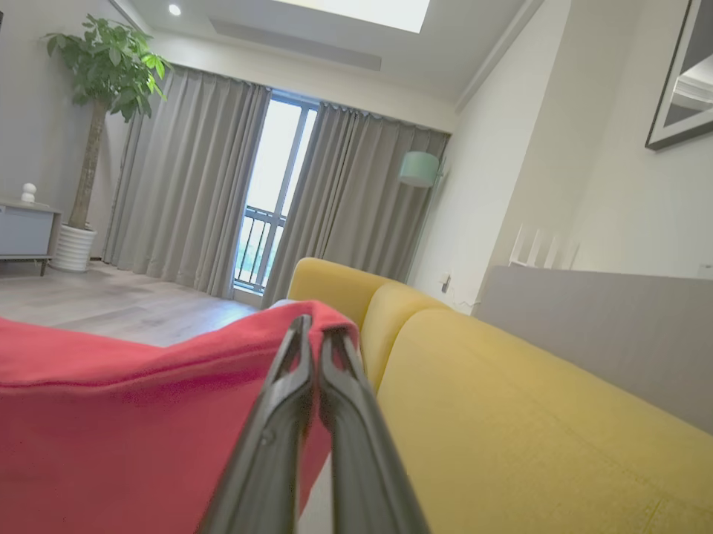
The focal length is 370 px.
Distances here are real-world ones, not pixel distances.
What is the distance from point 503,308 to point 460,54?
86.05 inches

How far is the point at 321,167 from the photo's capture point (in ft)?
11.283

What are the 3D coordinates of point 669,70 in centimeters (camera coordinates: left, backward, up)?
(-97.8, -126.3, 61.4)

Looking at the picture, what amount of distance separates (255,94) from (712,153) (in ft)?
10.795

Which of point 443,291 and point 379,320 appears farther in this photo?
point 443,291

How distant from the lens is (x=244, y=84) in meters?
3.407

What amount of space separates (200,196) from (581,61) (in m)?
2.993

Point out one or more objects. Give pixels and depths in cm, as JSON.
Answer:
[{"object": "grey panel", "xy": [639, 334], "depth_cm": 71.9}, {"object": "yellow sofa", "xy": [505, 416], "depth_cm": 50.6}]

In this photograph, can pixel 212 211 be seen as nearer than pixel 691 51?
No

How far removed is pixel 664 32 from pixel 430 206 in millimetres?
2032

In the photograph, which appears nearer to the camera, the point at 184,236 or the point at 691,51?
the point at 691,51

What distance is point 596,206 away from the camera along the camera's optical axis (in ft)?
4.778

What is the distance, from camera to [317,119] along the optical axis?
3.452 m

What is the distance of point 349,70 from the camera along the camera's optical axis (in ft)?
11.058

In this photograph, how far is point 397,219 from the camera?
3.451 meters

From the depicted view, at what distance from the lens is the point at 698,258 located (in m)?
0.957

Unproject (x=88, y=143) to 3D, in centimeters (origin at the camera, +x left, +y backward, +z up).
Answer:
(214.8, -275.4, 100.4)

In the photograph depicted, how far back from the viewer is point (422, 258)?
296.7 centimetres
